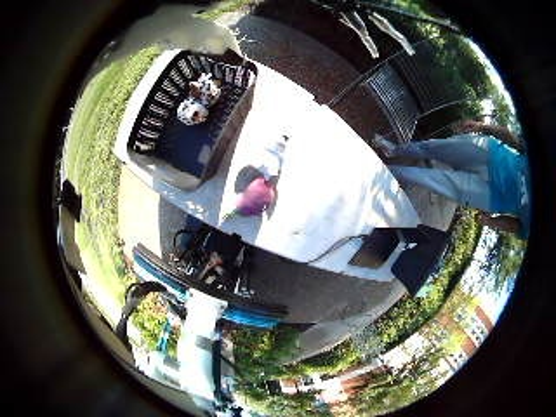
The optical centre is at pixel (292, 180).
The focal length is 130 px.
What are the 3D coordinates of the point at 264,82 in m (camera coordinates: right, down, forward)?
(-0.087, -0.379, 0.360)

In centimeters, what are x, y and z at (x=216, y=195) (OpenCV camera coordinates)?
(-25.4, 1.0, 41.4)

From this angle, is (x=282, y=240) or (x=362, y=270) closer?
(x=282, y=240)

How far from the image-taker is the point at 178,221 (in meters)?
0.878

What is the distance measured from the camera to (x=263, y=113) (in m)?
0.383

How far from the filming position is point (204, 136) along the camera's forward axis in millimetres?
353

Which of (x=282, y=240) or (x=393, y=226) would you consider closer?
(x=282, y=240)

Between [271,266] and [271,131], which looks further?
[271,266]

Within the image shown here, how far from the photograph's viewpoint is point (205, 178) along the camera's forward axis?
297mm

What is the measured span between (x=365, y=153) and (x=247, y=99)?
48.6cm

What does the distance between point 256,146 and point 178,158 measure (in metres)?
0.275

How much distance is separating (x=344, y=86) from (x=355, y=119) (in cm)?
30.7

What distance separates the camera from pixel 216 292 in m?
0.313

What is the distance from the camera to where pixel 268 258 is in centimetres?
109.6

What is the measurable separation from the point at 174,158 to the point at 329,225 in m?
0.637

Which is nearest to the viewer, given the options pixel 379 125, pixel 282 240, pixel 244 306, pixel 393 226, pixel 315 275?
pixel 244 306

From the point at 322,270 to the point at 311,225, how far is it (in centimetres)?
106.2

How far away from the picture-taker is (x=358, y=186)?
1.701ft

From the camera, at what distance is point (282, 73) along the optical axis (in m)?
0.756

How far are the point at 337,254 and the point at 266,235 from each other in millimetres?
370

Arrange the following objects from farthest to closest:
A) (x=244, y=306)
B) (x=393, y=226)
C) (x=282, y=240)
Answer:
(x=393, y=226) > (x=282, y=240) > (x=244, y=306)

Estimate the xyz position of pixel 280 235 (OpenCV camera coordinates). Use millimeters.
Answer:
(-38, 168, 501)

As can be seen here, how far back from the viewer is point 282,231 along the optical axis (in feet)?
1.635
